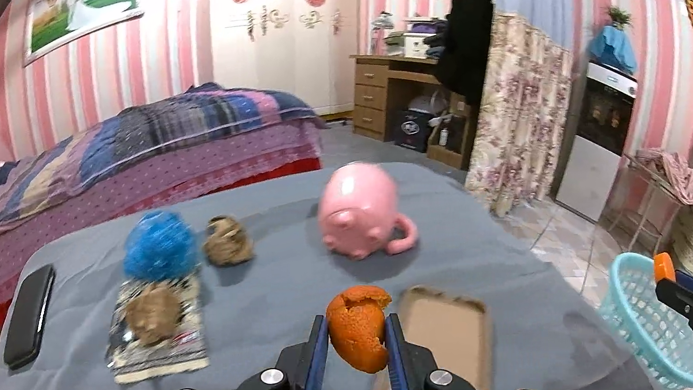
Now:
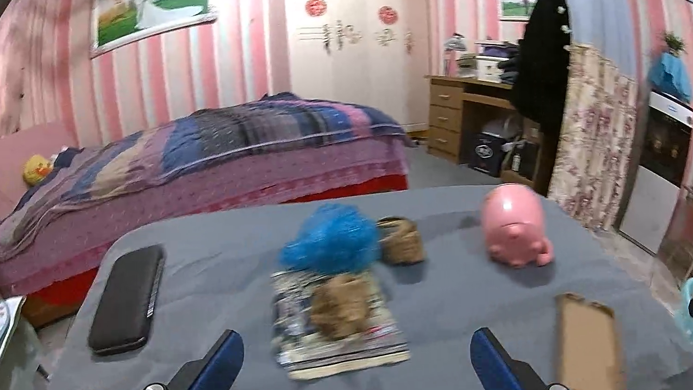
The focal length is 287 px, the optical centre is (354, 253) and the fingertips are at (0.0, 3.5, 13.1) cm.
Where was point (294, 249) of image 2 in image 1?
[127, 261]
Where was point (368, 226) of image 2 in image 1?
[181, 232]
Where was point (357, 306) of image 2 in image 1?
[154, 315]
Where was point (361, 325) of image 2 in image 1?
[167, 333]
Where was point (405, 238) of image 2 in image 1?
[222, 238]
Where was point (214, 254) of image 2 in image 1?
[88, 267]
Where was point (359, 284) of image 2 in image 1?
[159, 293]
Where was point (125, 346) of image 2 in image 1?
[24, 359]
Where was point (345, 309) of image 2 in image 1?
[141, 319]
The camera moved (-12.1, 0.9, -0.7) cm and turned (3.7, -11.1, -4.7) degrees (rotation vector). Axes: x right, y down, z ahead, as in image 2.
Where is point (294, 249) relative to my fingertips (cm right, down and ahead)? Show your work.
Same point in image 1: (127, 261)
Lens distortion: too large to triangulate
Depth by eye ~ 24.6 cm
Right of the camera = (x - centre x) * depth / focal length = (294 - 354) * 24.6 / 287 = -5.1 cm
Down from the camera = (y - centre y) * depth / focal length = (249 - 253) * 24.6 / 287 = -0.3 cm
Offset = (right, down, depth) - fingertips = (-5.1, -0.3, 24.6) - (0.0, 3.5, 13.1) = (-5.1, -3.8, 11.5) cm
Would closing now pinch that exact spot? no
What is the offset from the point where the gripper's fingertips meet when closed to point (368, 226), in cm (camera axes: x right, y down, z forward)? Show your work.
Same point in image 1: (181, 232)
Lens distortion: too large to triangulate
Depth by eye ~ 25.8 cm
Right of the camera = (x - centre x) * depth / focal length = (368 - 354) * 25.8 / 287 = 1.3 cm
Down from the camera = (y - centre y) * depth / focal length = (226 - 253) * 25.8 / 287 = -2.4 cm
Offset = (right, down, depth) - fingertips = (1.3, -2.4, 25.8) - (0.0, 3.5, 13.1) = (1.3, -5.9, 12.7) cm
Would closing now pinch that exact spot? no
